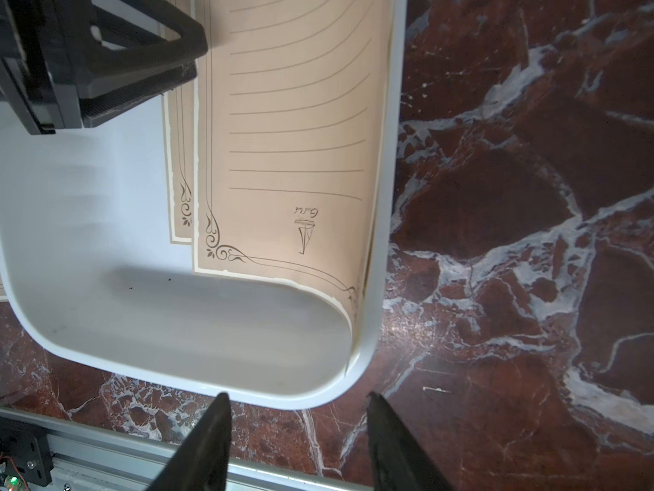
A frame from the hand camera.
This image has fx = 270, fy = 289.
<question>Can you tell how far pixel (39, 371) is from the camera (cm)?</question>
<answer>approx. 28.0cm</answer>
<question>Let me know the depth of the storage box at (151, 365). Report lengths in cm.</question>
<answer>approx. 15.3cm</answer>
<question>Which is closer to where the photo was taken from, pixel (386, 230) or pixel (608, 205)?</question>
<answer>pixel (386, 230)</answer>
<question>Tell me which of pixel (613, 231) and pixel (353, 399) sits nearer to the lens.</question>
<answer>pixel (613, 231)</answer>
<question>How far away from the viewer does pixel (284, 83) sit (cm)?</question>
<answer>approx. 17.7cm</answer>
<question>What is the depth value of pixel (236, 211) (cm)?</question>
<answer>approx. 19.8cm</answer>
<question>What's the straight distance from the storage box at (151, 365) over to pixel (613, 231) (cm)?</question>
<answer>approx. 26.8cm</answer>
